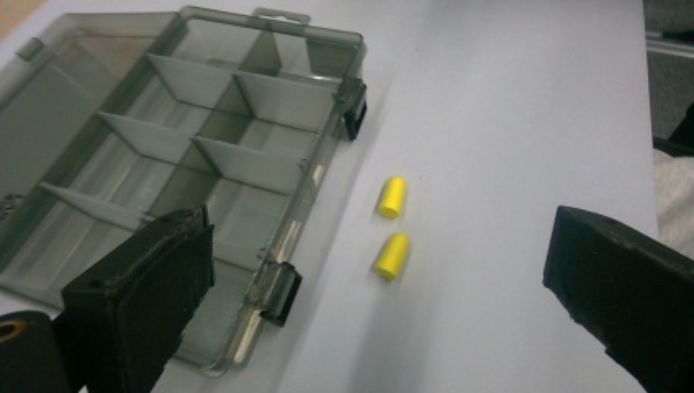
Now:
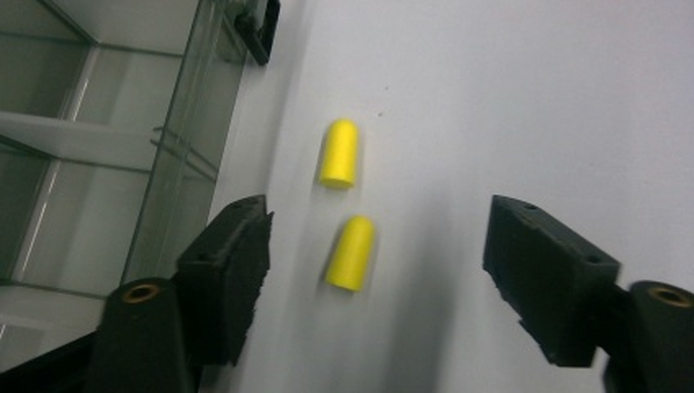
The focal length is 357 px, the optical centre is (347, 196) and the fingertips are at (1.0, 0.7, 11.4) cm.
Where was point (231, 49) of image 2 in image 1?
[338, 129]
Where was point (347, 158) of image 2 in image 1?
[397, 197]
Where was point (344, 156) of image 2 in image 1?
[396, 196]
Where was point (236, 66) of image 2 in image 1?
[336, 139]
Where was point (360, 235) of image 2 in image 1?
[399, 243]
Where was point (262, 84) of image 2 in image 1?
[349, 151]
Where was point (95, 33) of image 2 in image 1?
[258, 112]
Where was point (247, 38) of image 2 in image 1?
[348, 124]
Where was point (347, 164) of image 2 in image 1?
[397, 201]
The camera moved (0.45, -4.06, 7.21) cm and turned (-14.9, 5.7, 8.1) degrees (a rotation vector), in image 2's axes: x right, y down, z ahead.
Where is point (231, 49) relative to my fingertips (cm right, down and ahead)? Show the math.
Match in image 1: (338, 129)
Lens distortion: small
Corrected for the turn = (338, 129) rotated by (14.9, -5.7, -8.1) degrees = (282, 29)
Shift in x = 282 - 231 = 51 px
Pixels from centre = 282 - 347 = -65 px
Depth = (focal length * move right - pixels from centre * move ahead) / shift = (357 * 0.45 - (-65) * 7.21) / 51 = (160.65 - (-468.65)) / 51 = 629.3 / 51 = 12.3 cm
Right of the camera = (x - centre x) * depth / focal length = (231 - 347) * 12.3 / 357 = -4.0 cm
Down from the camera = (y - centre y) * depth / focal length = (49 - 196) * 12.3 / 357 = -5.1 cm
From the fingertips = (right, down, depth) - fingertips = (-4.0, -5.1, 12.3) - (1.0, 0.7, 11.4) = (-5.0, -5.8, 0.9) cm
Between the fingers? no
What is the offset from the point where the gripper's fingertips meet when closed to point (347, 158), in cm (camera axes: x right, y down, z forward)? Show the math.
Match in image 1: (397, 197)
Lens distortion: small
Corrected for the turn = (397, 197) rotated by (14.9, -5.7, -8.1) degrees = (355, 98)
Shift in y = 98 - 158 = -60 px
Pixels from centre = 98 - 196 = -98 px
Depth = (focal length * move down - pixels from centre * move ahead) / shift = (357 * (-4.06) - (-98) * 7.21) / (-60) = (-1449.42 - (-706.58)) / (-60) = -742.84 / (-60) = 12.4 cm
Right of the camera = (x - centre x) * depth / focal length = (347 - 347) * 12.4 / 357 = 0.0 cm
Down from the camera = (y - centre y) * depth / focal length = (158 - 196) * 12.4 / 357 = -1.3 cm
From the fingertips = (right, down, depth) - fingertips = (0.0, -1.3, 12.4) - (1.0, 0.7, 11.4) = (-1.0, -2.0, 1.0) cm
Between the fingers? no
